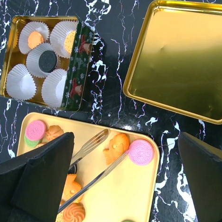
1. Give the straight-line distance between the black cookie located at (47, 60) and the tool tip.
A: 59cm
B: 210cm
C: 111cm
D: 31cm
D
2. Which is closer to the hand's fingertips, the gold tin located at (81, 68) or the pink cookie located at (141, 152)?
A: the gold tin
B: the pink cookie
B
